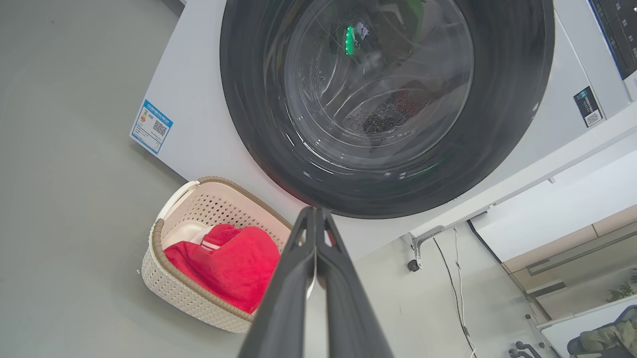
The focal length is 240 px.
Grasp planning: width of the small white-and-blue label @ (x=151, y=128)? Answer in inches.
Around 2.7 in, I'd say.
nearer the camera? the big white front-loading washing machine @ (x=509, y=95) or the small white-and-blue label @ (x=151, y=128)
The closer one is the big white front-loading washing machine.
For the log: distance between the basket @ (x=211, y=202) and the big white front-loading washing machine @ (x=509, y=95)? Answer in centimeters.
Around 51.9 cm, point to point.
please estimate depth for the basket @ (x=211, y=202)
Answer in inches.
The depth is 18.4 in.
